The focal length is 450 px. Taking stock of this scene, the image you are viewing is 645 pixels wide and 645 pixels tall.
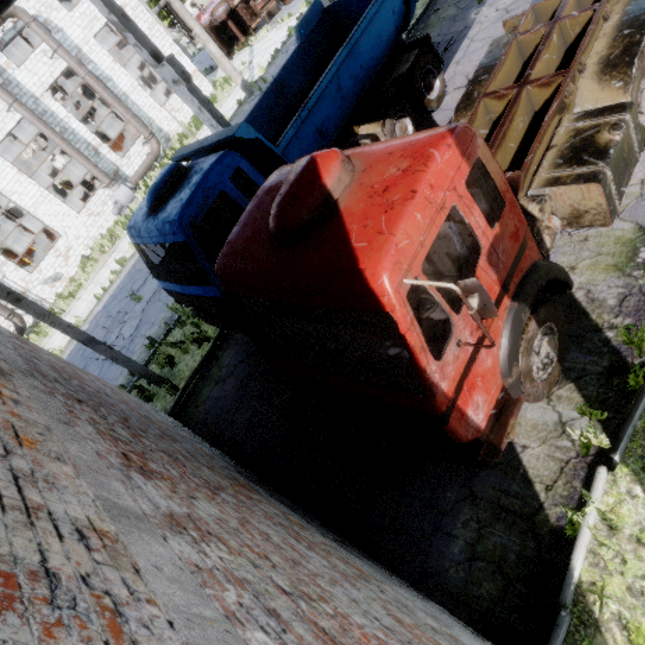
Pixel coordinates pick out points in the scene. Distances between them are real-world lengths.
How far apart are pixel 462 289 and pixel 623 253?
432 cm

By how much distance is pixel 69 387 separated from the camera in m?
5.65

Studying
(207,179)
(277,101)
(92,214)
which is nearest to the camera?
(207,179)

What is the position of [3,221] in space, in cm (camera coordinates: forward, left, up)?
(3806, 2805, 886)

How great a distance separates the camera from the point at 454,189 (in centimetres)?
384

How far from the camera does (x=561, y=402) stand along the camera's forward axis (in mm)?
5780

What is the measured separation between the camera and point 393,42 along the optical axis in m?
11.0

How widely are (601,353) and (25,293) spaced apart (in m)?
28.5

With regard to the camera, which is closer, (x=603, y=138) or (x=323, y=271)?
(x=323, y=271)

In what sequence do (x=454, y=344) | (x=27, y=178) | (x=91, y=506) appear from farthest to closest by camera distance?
(x=27, y=178)
(x=454, y=344)
(x=91, y=506)

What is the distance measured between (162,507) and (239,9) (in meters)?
36.7

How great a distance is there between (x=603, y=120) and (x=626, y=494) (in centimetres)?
459

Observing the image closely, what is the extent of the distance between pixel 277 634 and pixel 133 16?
1359 inches

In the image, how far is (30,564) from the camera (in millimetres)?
1287

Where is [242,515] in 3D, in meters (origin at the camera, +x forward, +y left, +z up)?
(3.86, 0.71, -1.69)

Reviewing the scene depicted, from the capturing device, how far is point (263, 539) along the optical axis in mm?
3412

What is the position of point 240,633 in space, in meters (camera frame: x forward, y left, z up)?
(1.65, 0.31, -1.17)

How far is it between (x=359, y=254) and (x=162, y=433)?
14.7 ft

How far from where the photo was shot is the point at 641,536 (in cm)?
461

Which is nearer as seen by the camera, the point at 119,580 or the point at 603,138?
the point at 119,580

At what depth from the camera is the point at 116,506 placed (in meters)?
2.23

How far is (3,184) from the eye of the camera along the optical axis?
23.9 m
